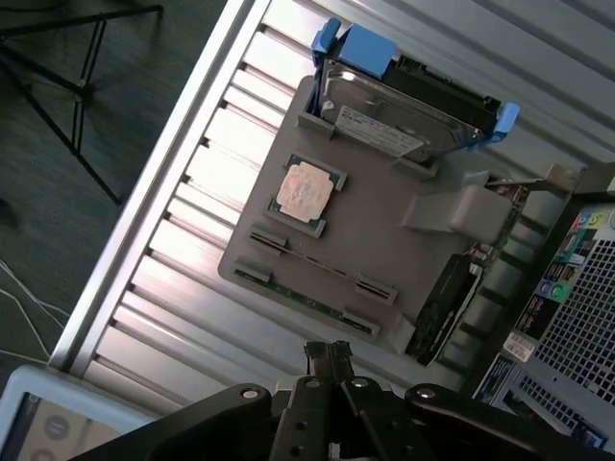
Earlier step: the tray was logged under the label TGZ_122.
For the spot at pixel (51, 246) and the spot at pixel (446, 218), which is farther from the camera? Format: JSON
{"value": "spot at pixel (51, 246)"}
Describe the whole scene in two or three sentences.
A grey tray holding computer parts, including a hard drive in a caddy, a processor and thin circuit boards, sits on a ribbed metal table. Part of a computer case with a perforated metal panel is at the right, and the black gripper reaches in from the bottom. A dark floor with a black metal stand and some cables is visible at the left.
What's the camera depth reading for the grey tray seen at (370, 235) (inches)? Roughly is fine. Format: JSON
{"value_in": 14}
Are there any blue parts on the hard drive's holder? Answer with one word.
Yes
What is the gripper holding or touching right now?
The gripper does not appear to be holding or touching anything.
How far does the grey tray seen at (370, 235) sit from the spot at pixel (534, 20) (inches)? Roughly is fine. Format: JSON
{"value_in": 10}
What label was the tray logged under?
TGZ_122
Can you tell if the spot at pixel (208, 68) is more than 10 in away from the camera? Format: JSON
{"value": true}
